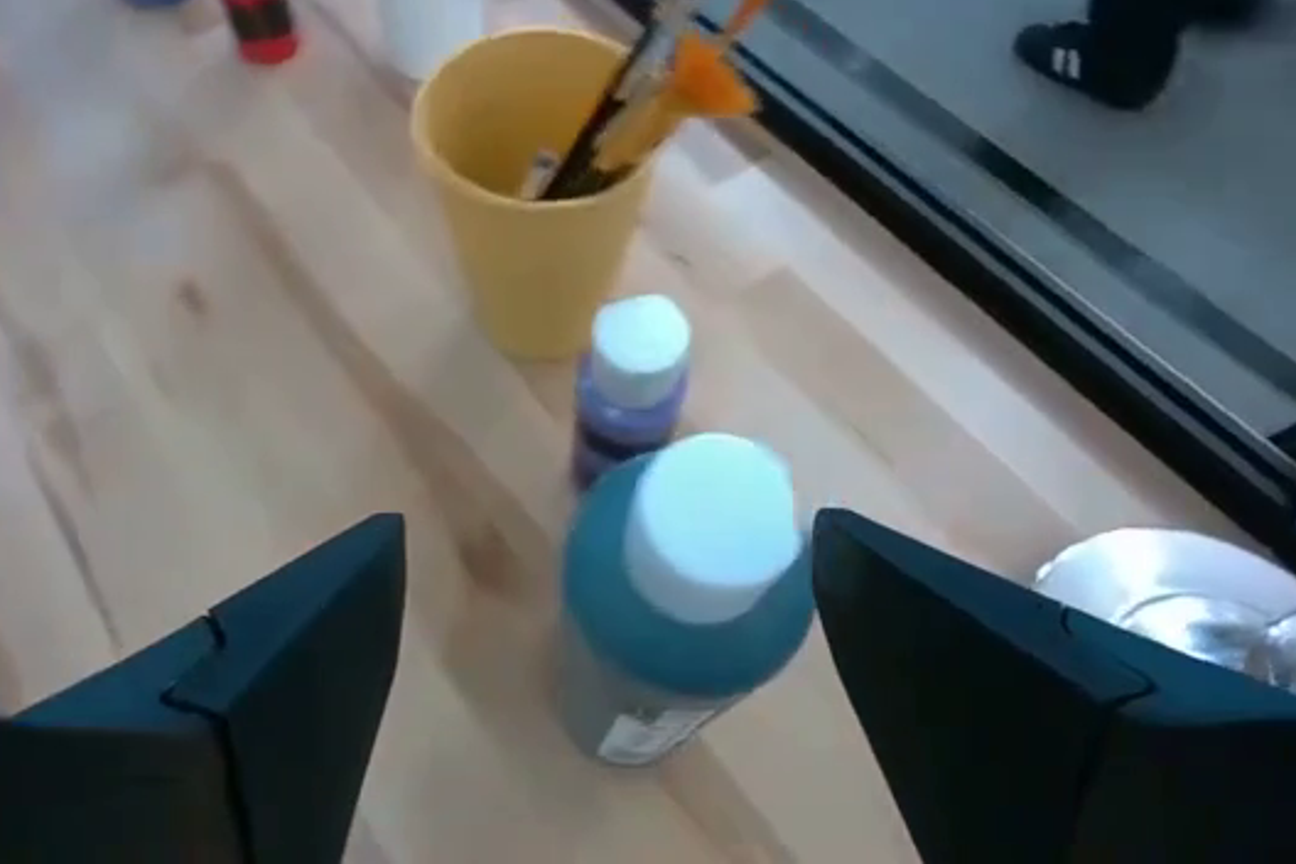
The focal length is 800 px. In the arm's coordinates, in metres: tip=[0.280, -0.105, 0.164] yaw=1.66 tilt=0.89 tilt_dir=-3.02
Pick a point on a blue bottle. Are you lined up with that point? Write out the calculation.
Blue bottle: at (686, 568)
Going straight down, the gripper lands at: (618, 636)
Error right in the image: about 0.009 m
Error up in the image: about 0.004 m
Image right, in the arm's axes = (cos(yaw), sin(yaw)) = (cos(1.66), sin(1.66)) = (-0.089, 0.996)
Image up, in the arm's axes = (-sin(yaw), cos(yaw)) = (-0.996, -0.089)
Move = error right * image right + error up * image up = 0.009 * (-0.089, 0.996) + 0.004 * (-0.996, -0.089) = (-0.005, 0.009) m
Target = tip + move = (0.280, -0.105) + (-0.005, 0.009) = (0.275, -0.096) m
Length of the move = sqrt((-0.005)^2 + 0.009^2) = 0.010 m
Lined up (within 0.02 m)? 0.010 < 0.02, so yes
